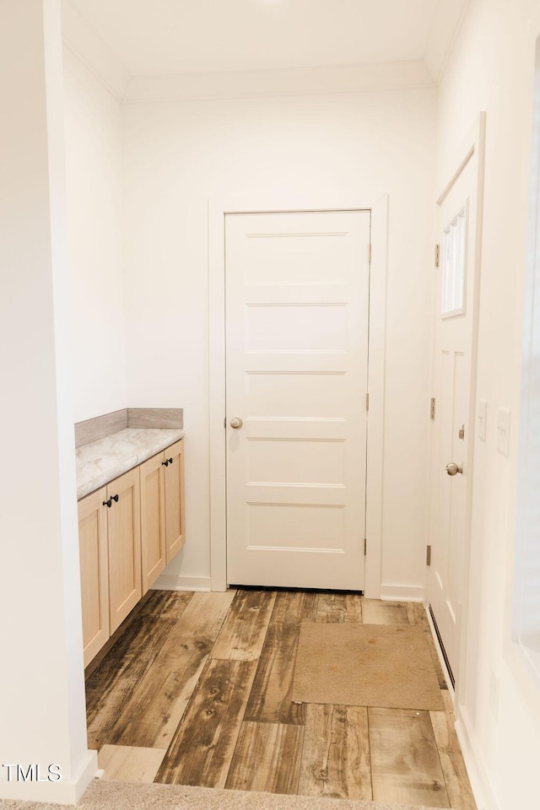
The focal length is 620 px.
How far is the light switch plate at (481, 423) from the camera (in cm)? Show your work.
Edges: (482, 400), (480, 440)
Real size ~ 12.9 cm
Apparent size = sqrt((482 - 480)**2 + (440 - 400)**2) = 40 px
Distance from the camera = focal length * real size / apparent size = 620 * 12.9 / 40 = 199.9 cm
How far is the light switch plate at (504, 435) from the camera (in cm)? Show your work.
Edges: (504, 408), (502, 455)
Real size ~ 12.7 cm
Apparent size = sqrt((504 - 502)**2 + (455 - 408)**2) = 47 px
Distance from the camera = focal length * real size / apparent size = 620 * 12.7 / 47 = 167.5 cm
